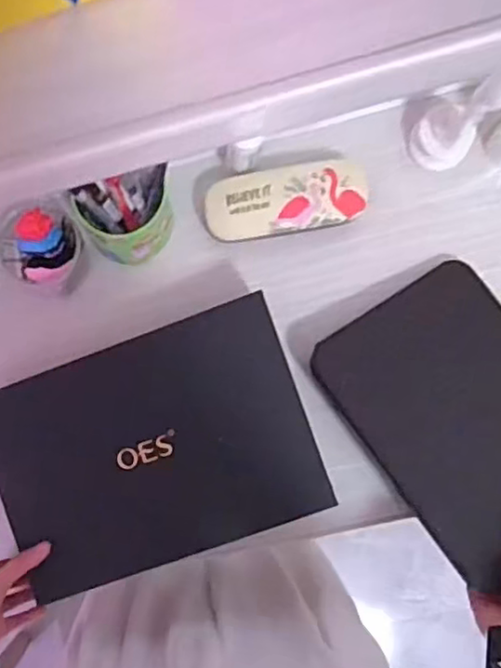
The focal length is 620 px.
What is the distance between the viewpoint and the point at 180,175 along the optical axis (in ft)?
2.208

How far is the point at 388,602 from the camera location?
133.5 cm

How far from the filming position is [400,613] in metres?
1.322

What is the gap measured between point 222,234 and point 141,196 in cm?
9.1

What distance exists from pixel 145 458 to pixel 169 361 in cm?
9.4

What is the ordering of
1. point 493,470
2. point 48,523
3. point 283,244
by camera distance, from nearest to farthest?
point 48,523 < point 493,470 < point 283,244

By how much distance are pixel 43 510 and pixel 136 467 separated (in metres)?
0.099

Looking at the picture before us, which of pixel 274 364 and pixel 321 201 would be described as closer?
pixel 274 364

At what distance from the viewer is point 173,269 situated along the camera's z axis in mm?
674

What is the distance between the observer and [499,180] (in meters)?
0.702

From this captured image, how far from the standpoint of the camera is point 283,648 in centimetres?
51.0

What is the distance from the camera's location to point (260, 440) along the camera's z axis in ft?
1.905

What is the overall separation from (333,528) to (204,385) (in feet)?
0.654

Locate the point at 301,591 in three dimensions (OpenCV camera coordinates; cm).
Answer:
(5.5, 27.0, 63.6)

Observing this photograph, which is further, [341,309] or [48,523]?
[341,309]

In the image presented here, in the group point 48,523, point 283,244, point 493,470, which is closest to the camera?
point 48,523

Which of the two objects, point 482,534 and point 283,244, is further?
point 283,244

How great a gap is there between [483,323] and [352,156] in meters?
0.209

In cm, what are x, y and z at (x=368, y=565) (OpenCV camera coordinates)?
(25.8, 50.9, 136.2)

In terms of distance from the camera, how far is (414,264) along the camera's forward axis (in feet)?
2.247

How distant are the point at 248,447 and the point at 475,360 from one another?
9.37 inches

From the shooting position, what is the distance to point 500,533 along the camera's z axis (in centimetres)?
58.8

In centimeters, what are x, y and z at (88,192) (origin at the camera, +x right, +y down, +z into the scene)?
(-14.7, -12.3, 57.5)
